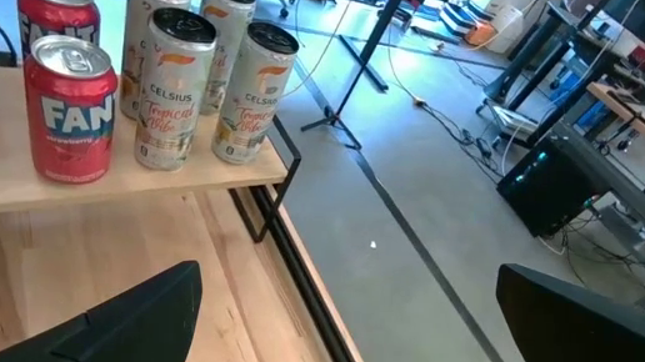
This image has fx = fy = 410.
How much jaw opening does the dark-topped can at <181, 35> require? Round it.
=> 5 cm
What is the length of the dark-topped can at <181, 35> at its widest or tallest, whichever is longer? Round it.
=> 16 cm
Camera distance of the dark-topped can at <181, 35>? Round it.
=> 34 cm
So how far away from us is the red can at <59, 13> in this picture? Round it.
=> 36 cm
